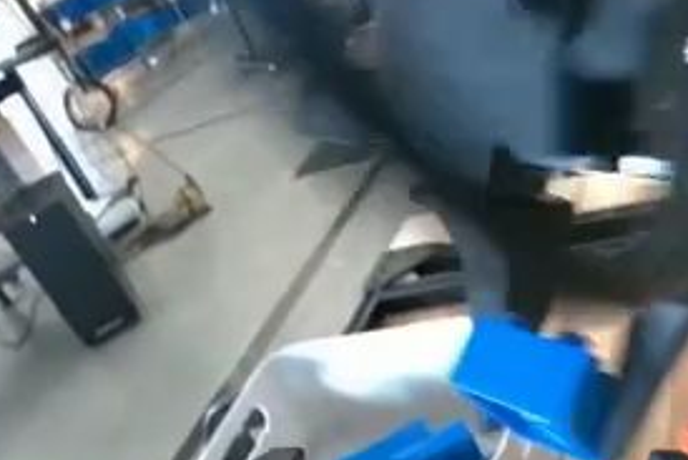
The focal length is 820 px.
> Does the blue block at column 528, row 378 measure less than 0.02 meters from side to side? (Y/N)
N.
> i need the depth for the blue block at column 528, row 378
Approximately 21.6 centimeters.
